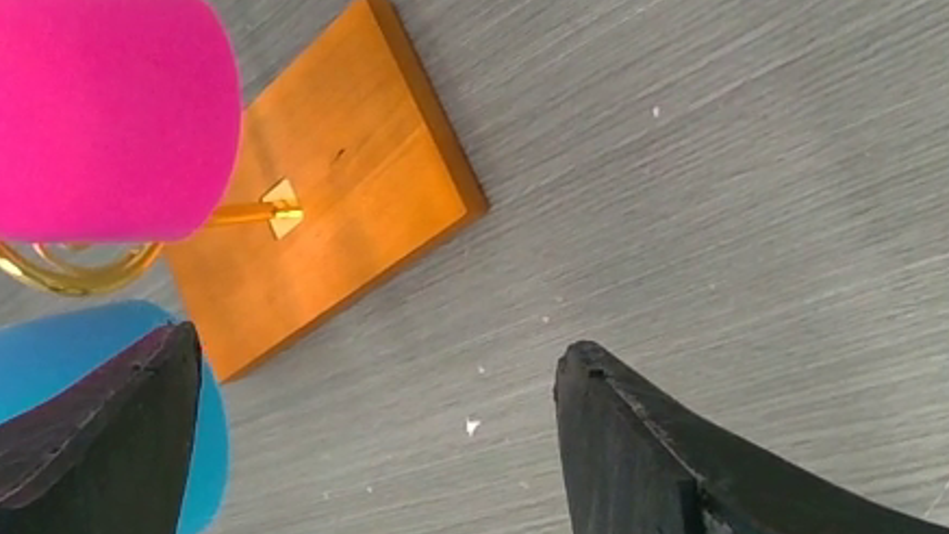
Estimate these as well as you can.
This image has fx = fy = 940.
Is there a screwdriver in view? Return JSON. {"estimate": false}
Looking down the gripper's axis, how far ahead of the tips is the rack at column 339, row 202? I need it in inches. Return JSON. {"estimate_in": 9.1}
